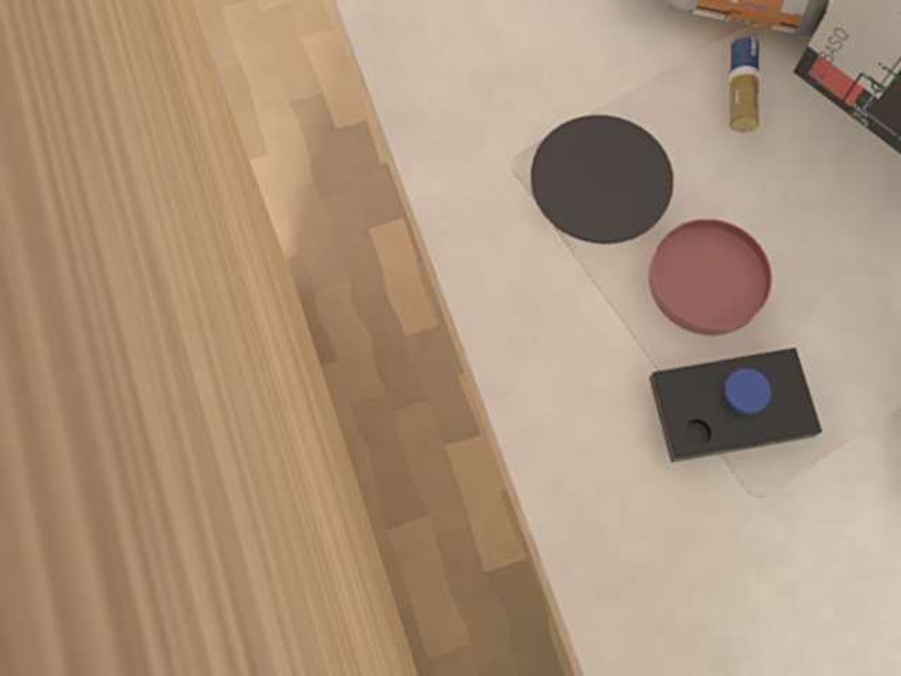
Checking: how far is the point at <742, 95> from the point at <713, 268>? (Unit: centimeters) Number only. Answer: 13.6
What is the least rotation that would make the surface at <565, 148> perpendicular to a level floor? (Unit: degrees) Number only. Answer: 90
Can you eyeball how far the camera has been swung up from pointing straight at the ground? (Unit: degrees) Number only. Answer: 20
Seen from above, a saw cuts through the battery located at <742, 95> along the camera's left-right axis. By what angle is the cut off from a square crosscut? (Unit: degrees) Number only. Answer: 5
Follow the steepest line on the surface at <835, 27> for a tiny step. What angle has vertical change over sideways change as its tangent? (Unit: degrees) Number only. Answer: 90
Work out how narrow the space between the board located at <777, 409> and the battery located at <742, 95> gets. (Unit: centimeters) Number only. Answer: 17.4
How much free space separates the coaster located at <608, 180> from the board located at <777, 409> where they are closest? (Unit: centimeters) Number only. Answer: 10.2
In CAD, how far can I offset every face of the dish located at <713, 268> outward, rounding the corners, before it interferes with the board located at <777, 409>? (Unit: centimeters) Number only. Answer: 2.1
